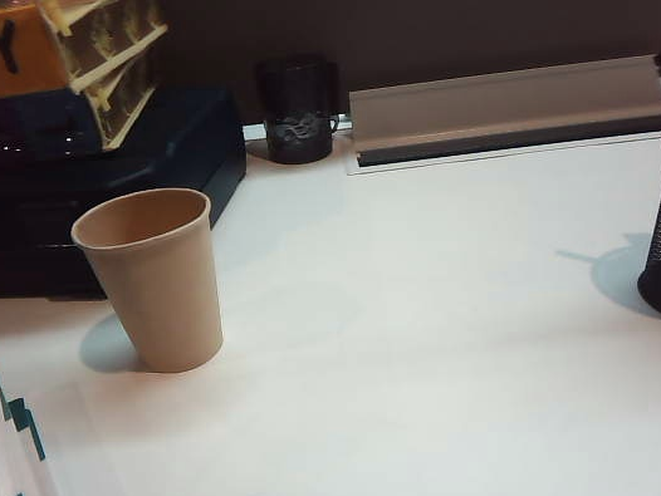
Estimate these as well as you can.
A gripper closing on the cup seen at <152, 276> needs an opening of about 6.1 centimeters.
From the viewpoint of this photo, the cup seen at <152, 276> is 30.4 centimeters away.
The actual distance between the bare counter seen at <407, 378> and the cup seen at <152, 276> is close to 15.0 centimeters.
Along the camera's viewing axis, the bare counter seen at <407, 378> is 32.0 centimeters out.
The overall length of the cup seen at <152, 276> works out to 10.8 centimeters.
